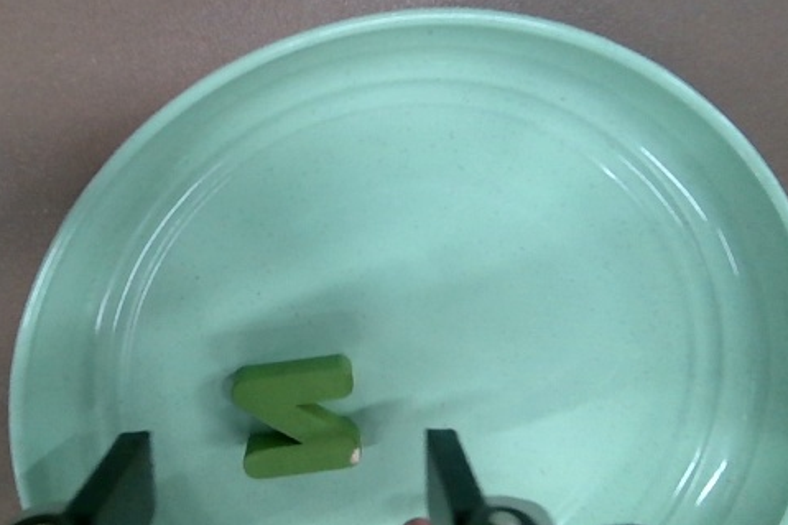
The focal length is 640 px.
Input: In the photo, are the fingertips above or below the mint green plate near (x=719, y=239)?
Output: Below.
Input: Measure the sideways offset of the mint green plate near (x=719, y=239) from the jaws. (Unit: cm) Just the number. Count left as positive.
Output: -10.8
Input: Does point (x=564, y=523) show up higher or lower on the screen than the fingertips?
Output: Lower.
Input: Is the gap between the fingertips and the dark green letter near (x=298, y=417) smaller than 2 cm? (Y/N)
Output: Y.
